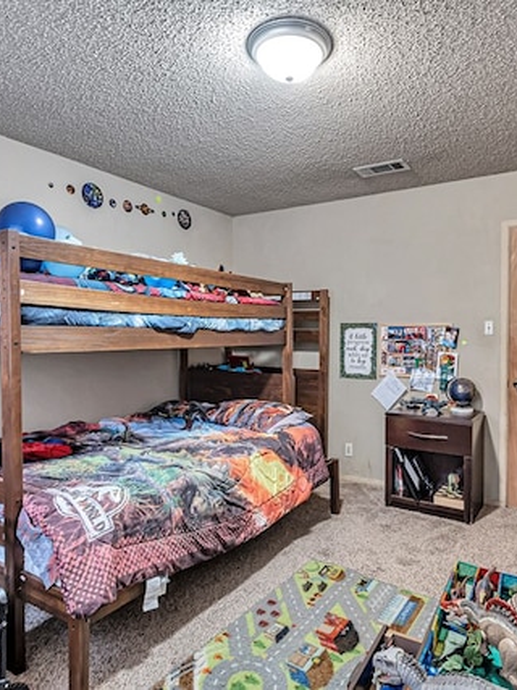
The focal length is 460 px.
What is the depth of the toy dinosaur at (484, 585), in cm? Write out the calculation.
Endpoints: (491, 567), (480, 604)
Real span: about 12.0 cm
Span in pixels = sqrt((491 - 480)^2 + (604 - 567)^2) = 39 px
Distance = focal length * real span / span in pixels = 460 * 12.0 / 39 = 141.5 cm
